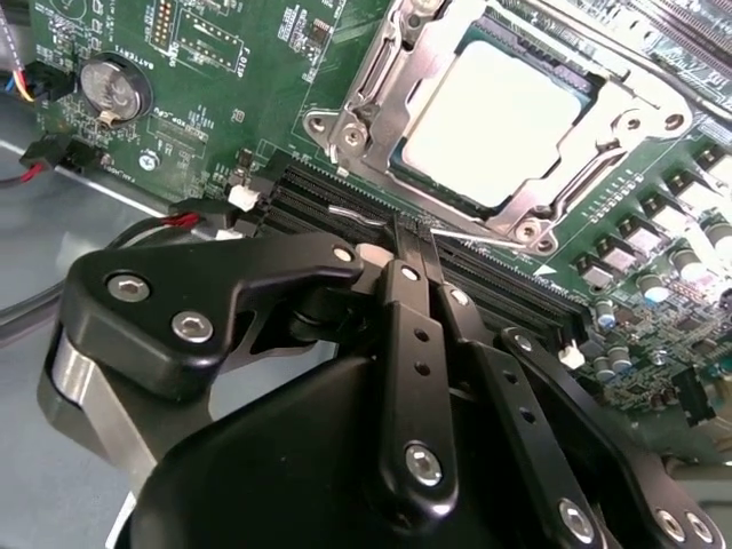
| closer one (point (532,291), the cpu cover located at (368,109)) | the cpu cover located at (368,109) |
| the coin battery located at (110,87) distance from viewpoint | 14.8 cm |
| depth at point (64,491) | 11.3 cm |
| closer: point (697,157) or point (47,209) | point (697,157) |
| point (462,269) depth from viewpoint | 18.2 cm |
| Euclidean distance point (532,291) to the cpu cover located at (368,109) | 9.8 cm |
| point (669,311) camera distance | 18.1 cm |
| viewer distance to point (100,225) | 16.8 cm |
